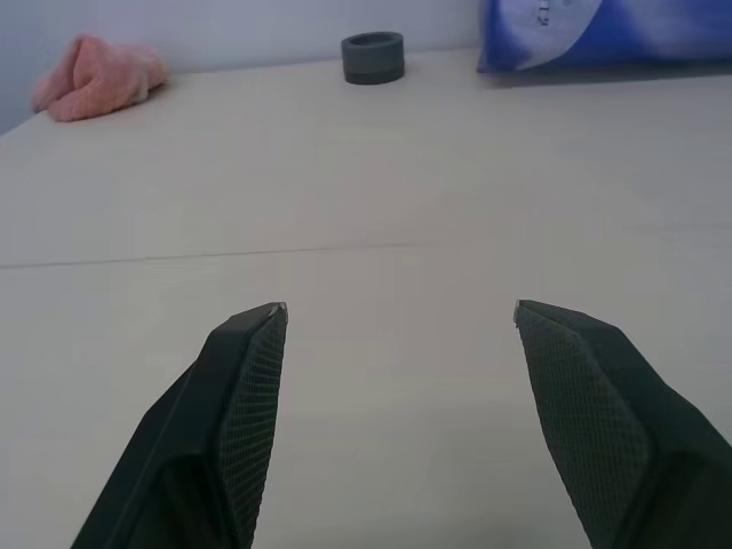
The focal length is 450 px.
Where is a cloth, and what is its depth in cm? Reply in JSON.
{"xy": [97, 79], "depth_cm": 44.0}
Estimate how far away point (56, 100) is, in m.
0.470
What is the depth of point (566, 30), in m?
0.357
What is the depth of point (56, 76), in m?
0.460
